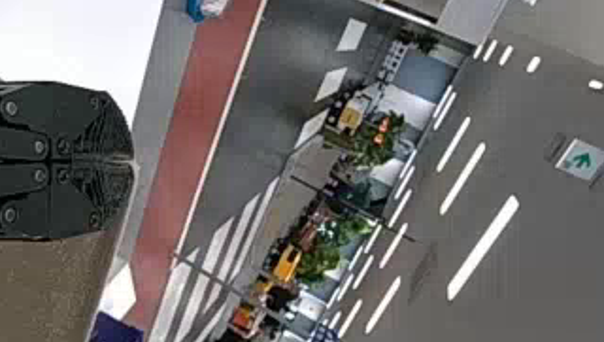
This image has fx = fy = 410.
measured depth of the surface at (419, 280):
6.14 meters.
camera depth of the surface at (410, 112):
13.46 meters.
farther from viewpoint the surface at (576, 40) vs the surface at (255, 14):
The surface at (255, 14).
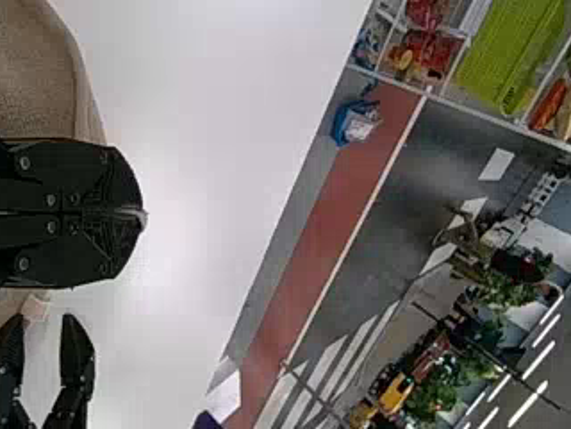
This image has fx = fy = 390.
measured depth of the surface at (9, 310):
0.38 meters.
camera depth of the surface at (411, 227):
4.71 meters.
farther from viewpoint the surface at (286, 324) vs the surface at (220, 70):
The surface at (286, 324).
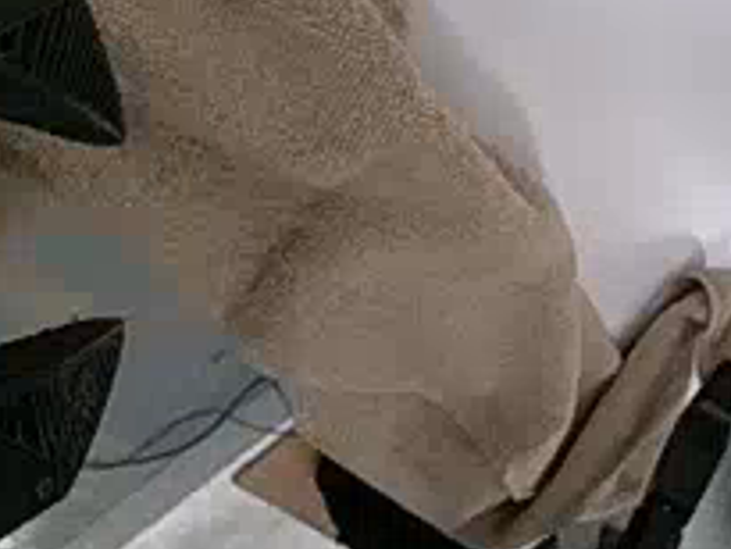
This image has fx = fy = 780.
measured depth of the surface at (711, 262):
0.48 meters.
camera depth of the surface at (358, 204):
0.29 meters.
farther from viewpoint the surface at (668, 265) vs the surface at (304, 465):
The surface at (304, 465).
